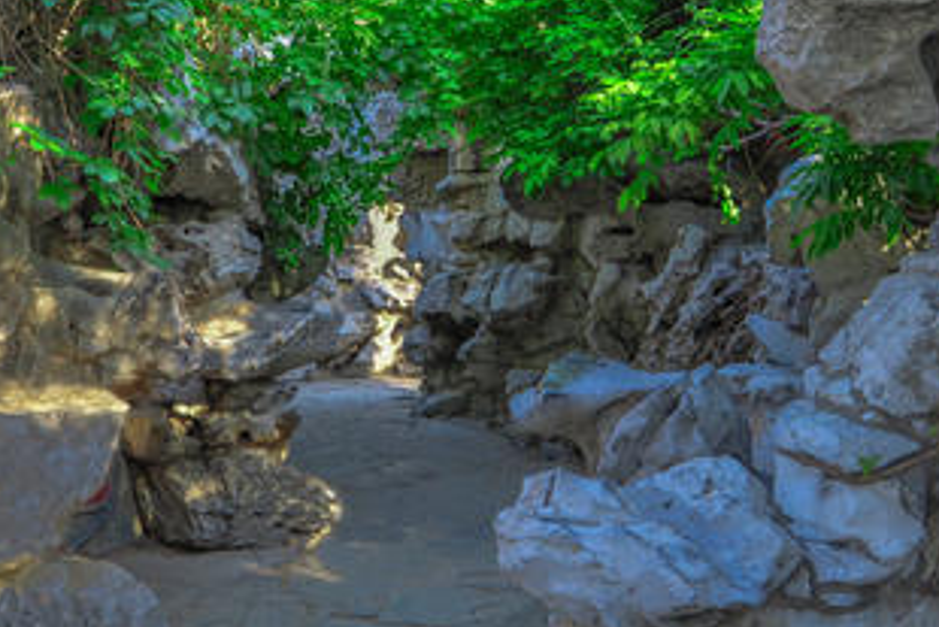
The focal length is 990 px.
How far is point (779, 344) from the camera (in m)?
5.383
